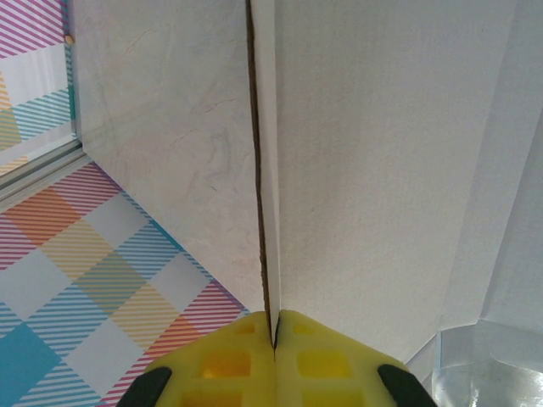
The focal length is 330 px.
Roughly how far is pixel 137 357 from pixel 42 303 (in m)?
0.179

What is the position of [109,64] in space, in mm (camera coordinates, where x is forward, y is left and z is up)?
(416, 198, 176)

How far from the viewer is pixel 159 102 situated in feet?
1.318

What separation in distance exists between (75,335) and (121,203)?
0.253 meters

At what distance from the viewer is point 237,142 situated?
14.32 inches

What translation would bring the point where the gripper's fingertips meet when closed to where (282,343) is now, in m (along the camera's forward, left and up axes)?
(-0.020, -0.002, 0.005)

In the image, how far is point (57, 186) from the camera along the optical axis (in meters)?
0.635

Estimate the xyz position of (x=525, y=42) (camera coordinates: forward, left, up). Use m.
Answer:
(0.129, -0.101, 0.063)

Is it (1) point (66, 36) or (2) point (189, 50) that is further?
(1) point (66, 36)

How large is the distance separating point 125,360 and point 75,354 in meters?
0.079

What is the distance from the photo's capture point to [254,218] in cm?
43.1

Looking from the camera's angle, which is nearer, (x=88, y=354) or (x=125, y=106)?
(x=125, y=106)

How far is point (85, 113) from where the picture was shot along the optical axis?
53.1 cm

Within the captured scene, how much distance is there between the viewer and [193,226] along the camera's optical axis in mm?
549

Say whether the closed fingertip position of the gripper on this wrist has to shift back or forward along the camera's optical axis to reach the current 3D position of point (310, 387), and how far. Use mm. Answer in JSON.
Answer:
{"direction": "back", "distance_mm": 34}

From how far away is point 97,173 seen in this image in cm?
67.9

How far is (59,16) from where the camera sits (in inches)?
16.86

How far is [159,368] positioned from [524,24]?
170mm

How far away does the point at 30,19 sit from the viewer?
0.405 metres

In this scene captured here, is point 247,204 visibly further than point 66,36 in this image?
No

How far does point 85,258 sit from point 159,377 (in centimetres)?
62.8

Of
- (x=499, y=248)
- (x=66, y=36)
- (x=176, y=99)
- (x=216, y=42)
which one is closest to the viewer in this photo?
(x=499, y=248)

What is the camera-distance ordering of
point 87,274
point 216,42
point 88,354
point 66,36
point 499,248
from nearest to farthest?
point 499,248, point 216,42, point 66,36, point 88,354, point 87,274

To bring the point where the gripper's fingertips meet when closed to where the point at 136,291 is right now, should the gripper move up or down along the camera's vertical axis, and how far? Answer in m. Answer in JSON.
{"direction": "down", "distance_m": 0.125}

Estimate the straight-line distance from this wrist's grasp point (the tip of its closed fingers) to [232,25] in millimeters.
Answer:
267

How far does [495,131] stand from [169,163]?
0.408 meters

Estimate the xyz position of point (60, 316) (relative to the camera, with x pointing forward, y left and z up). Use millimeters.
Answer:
(548, 343, -186)
